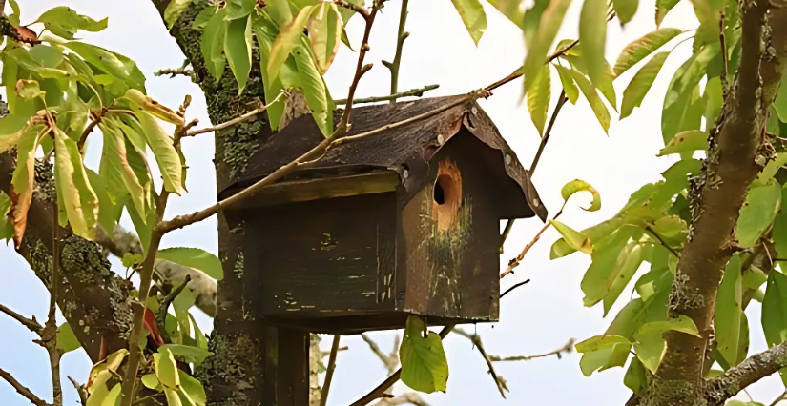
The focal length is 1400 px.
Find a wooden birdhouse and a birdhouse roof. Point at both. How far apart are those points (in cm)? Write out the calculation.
Wooden birdhouse: pixel (383, 222), depth ≈ 118.0 cm
Birdhouse roof: pixel (388, 147), depth ≈ 119.0 cm
Difference in the image plane ≈ 6.4 cm
Depth difference = 119.0 − 118.0 = 1.0 cm
Distance = √(difference in the image plane² + depth difference²) = √(6.4² + 1.0²) = 6.5 cm
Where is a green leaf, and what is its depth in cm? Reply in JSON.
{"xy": [74, 187], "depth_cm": 93.7}
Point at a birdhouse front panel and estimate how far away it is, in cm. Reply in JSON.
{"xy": [452, 238], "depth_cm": 123.1}
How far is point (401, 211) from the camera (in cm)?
116.6
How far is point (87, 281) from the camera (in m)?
1.243
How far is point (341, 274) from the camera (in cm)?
120.1
